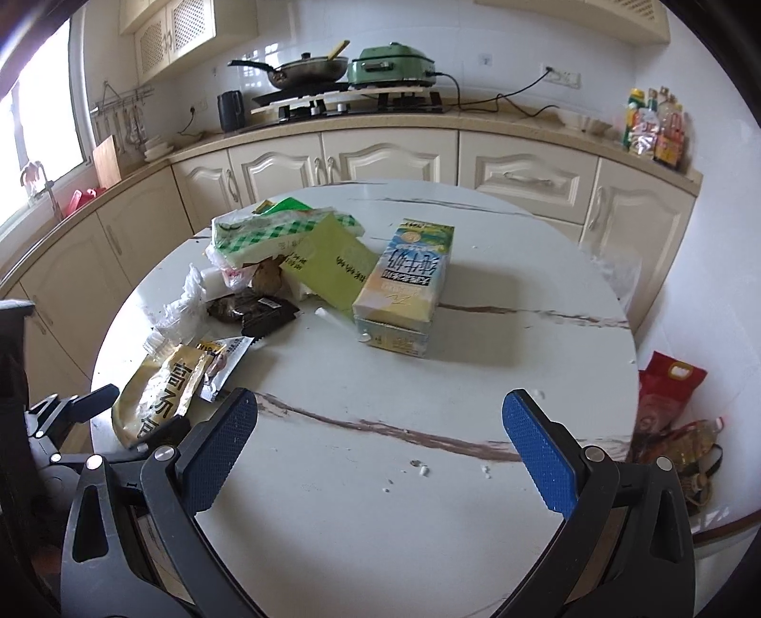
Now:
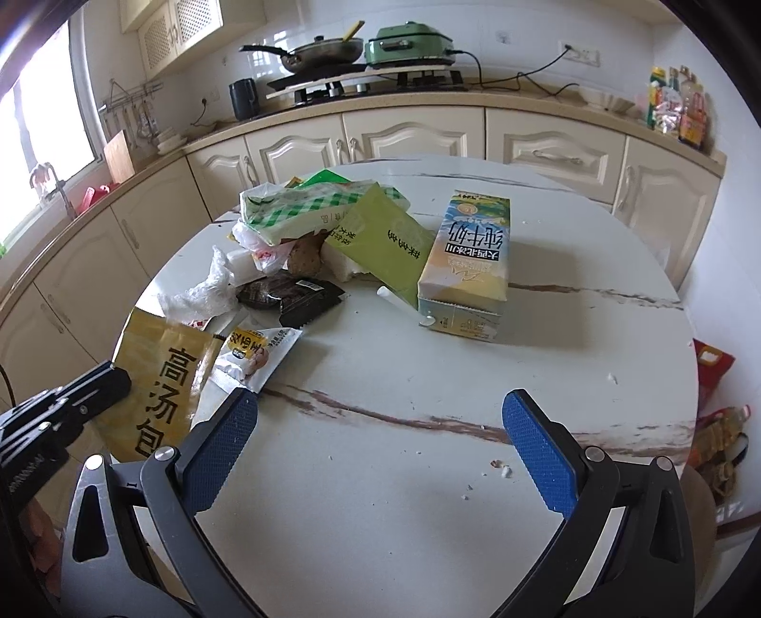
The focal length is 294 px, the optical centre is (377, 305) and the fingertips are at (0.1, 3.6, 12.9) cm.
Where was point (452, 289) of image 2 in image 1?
[382, 311]
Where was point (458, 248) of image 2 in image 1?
[394, 274]
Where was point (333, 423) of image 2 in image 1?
[279, 422]
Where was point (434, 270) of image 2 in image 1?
[369, 294]
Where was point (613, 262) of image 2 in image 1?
[557, 284]
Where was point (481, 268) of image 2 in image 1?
[411, 293]
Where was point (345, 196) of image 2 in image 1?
[303, 224]
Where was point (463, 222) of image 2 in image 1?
[403, 249]
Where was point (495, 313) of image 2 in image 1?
[421, 332]
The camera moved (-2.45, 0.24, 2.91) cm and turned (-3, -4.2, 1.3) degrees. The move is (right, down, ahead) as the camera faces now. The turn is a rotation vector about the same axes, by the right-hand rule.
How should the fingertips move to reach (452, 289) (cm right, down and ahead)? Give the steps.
Same point in image 1: (382, 311)
Lens distortion: small
Corrected for the turn = (382, 311) rotated by (3, 4.2, -1.3) degrees = (404, 295)
Disparity in x = 404 - 452 = -48 px
Pixels from centre = 404 - 377 = 27 px
Depth = (focal length * move right - pixels from centre * move ahead) / disparity = (294 * (-2.45) - 27 * 2.91) / (-48) = (-720.3 - 78.57) / (-48) = -798.87 / (-48) = 16.6 cm
Right of the camera ≈ 4.4 cm
Down from the camera ≈ -0.9 cm
From the fingertips = (right, down, depth) - fingertips = (4.4, -0.9, 16.6) - (0.1, 3.6, 12.9) = (4.3, -4.5, 3.7) cm
Would the fingertips close on that exact spot? no
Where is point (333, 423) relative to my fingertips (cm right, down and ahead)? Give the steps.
Same point in image 1: (279, 422)
Lens distortion: too large to triangulate
Estimated depth ≈ 15.2 cm
Right of the camera ≈ -2.4 cm
Down from the camera ≈ 6.5 cm
From the fingertips = (right, down, depth) - fingertips = (-2.4, 6.5, 15.2) - (0.1, 3.6, 12.9) = (-2.5, 2.9, 2.3) cm
Would the fingertips close on that exact spot? no
